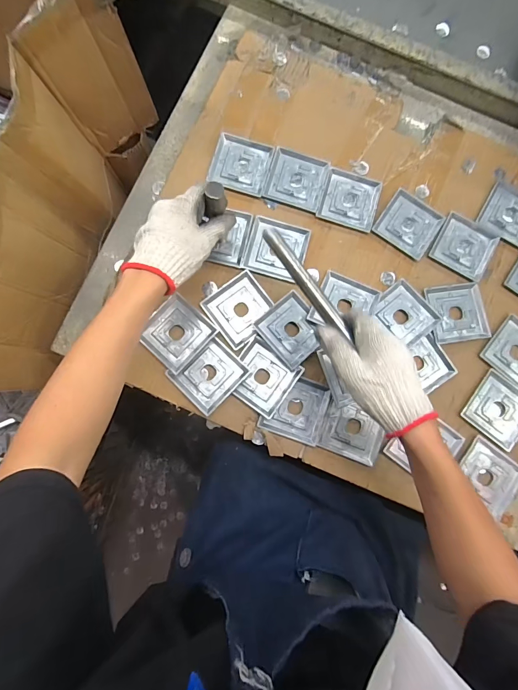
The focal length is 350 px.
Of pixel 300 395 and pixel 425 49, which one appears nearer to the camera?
pixel 300 395

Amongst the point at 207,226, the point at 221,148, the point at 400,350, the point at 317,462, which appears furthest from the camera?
the point at 221,148

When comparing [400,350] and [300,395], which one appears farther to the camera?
[300,395]

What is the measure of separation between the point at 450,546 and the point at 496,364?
301 mm

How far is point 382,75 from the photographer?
0.58 meters

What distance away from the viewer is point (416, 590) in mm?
512

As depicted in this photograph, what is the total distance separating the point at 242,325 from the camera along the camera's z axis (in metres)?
0.52

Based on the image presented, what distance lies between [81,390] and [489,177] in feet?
2.25

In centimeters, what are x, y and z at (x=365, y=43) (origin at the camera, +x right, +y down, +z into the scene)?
(17.9, -50.5, 58.3)

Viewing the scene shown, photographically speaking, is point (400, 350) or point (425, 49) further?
point (425, 49)

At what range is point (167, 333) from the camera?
50.8 centimetres

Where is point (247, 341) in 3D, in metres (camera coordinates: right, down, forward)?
(-0.017, -0.004, 0.515)

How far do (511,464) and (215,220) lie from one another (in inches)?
21.47

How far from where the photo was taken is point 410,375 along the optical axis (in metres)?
0.36

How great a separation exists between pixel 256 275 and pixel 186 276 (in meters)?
0.13

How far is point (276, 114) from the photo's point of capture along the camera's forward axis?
0.57 metres

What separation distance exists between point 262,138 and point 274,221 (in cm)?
14.2

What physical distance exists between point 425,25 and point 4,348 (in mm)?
858

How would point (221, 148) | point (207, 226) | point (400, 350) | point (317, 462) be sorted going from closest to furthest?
point (400, 350)
point (207, 226)
point (317, 462)
point (221, 148)

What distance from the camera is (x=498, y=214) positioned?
1.863 feet

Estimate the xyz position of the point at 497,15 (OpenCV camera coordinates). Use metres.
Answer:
(0.422, -0.581, 0.614)

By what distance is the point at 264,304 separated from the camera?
521 mm

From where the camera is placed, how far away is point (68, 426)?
0.33 metres
